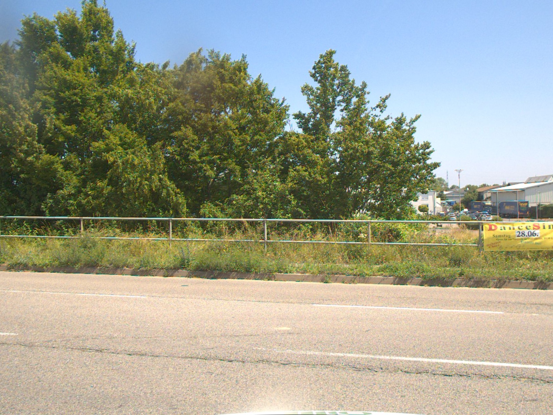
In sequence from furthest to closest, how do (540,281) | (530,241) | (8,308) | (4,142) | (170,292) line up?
(4,142)
(530,241)
(540,281)
(170,292)
(8,308)

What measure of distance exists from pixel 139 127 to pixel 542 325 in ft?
53.6

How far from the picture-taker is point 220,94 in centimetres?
1979

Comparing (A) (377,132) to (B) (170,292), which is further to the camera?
(A) (377,132)

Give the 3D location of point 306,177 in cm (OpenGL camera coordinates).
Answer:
(96, 89, -1766)

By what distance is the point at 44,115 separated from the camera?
1957 centimetres

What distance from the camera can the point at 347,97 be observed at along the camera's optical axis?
2095 cm

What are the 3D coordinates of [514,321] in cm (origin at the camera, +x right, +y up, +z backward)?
(331, -151, -765)

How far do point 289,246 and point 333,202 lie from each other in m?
3.45

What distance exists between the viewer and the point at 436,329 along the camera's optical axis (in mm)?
7164

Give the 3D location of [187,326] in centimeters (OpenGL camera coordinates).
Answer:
(-117, -149, -741)

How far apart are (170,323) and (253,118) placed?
14.1 meters

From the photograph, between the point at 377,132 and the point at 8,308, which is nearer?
the point at 8,308

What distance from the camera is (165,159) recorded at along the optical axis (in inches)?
859

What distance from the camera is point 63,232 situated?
19.7m

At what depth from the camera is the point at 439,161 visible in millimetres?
19189

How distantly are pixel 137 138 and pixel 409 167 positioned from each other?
947 centimetres

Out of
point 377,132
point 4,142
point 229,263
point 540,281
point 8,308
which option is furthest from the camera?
point 4,142

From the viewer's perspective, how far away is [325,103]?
19.1 m

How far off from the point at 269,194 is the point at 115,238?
5103 millimetres

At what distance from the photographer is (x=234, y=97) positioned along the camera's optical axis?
792 inches

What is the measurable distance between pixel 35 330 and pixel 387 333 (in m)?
4.43

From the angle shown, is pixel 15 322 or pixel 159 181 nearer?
pixel 15 322
